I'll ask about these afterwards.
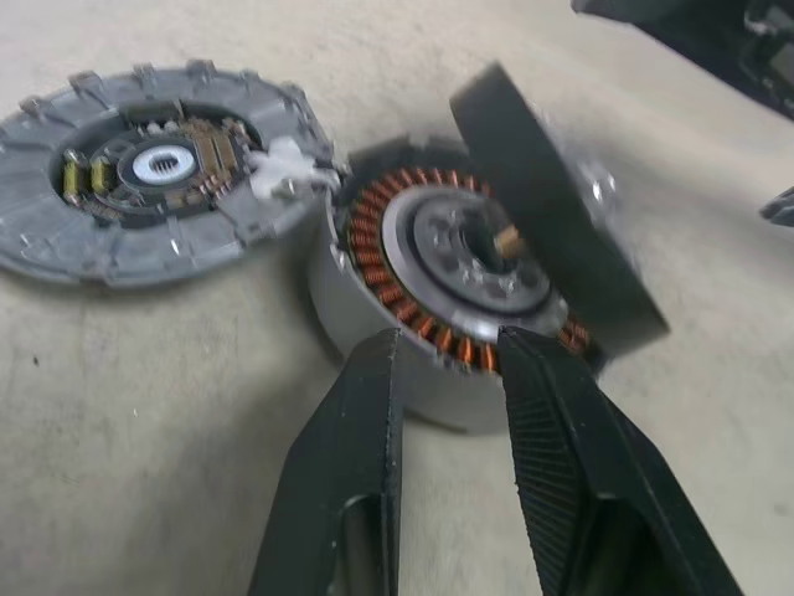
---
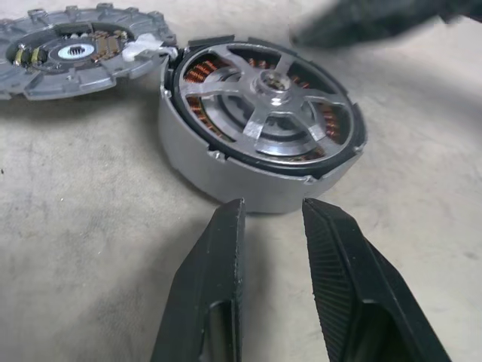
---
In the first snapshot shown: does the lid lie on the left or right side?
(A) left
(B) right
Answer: B
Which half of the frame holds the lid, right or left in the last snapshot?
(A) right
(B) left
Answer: B
